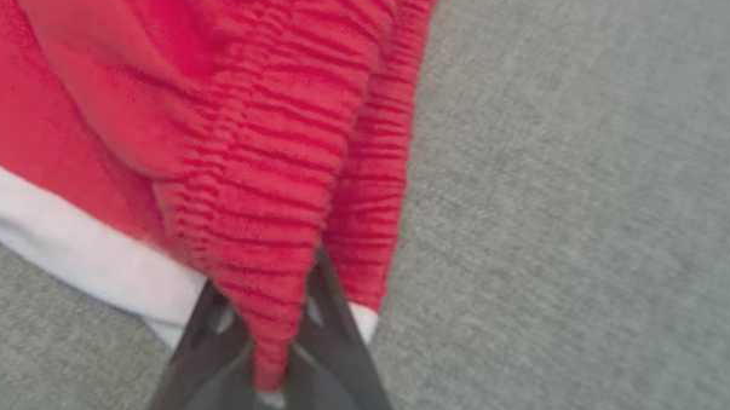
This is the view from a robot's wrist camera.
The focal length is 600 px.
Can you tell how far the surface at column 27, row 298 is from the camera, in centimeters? 9 cm
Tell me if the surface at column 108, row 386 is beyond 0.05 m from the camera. yes
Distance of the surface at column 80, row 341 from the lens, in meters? 0.09 m
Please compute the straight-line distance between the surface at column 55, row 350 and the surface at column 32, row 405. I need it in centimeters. 1 cm
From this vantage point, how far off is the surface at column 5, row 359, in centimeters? 9 cm
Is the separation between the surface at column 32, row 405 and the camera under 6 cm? no
